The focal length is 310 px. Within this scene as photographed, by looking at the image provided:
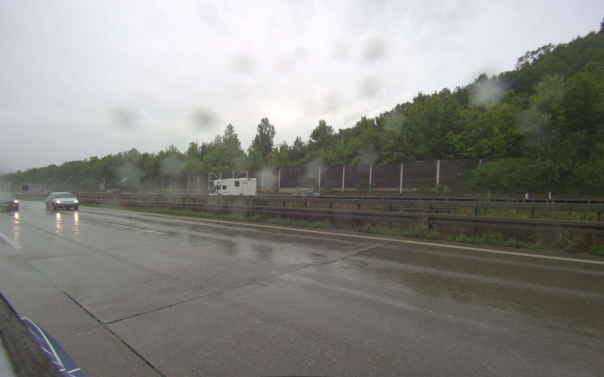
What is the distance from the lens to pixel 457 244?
345 inches

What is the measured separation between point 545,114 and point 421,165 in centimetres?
1166

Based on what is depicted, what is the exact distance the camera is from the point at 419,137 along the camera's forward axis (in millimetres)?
34735

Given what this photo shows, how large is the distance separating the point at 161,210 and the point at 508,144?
32.9 metres

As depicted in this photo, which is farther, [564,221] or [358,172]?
[358,172]

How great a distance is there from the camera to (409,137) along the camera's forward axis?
37044 mm

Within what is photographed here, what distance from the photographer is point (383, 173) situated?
3785 centimetres

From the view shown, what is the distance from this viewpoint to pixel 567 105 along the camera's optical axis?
97.1 ft

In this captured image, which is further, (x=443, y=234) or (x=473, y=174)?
(x=473, y=174)

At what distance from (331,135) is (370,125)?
631 centimetres

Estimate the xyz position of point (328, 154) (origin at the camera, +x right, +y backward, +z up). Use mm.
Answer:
(4224, -43008, 4448)

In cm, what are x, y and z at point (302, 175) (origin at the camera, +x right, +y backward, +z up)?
(72, -4648, 169)

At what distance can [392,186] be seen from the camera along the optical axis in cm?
3712

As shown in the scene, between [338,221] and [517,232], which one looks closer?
[517,232]

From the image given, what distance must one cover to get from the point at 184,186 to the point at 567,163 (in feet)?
210

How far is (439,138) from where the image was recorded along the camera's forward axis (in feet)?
114

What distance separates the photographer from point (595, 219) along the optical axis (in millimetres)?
7313

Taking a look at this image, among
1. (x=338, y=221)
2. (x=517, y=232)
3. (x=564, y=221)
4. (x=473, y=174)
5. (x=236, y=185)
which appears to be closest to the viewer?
(x=564, y=221)

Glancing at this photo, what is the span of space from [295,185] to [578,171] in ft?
105

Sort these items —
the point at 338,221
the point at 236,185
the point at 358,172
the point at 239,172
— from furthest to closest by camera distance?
the point at 239,172, the point at 358,172, the point at 236,185, the point at 338,221

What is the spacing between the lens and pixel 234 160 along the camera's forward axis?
210ft

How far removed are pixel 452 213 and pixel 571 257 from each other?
3.92 metres

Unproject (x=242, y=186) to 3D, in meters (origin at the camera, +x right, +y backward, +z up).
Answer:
(-6.19, -35.43, 0.08)
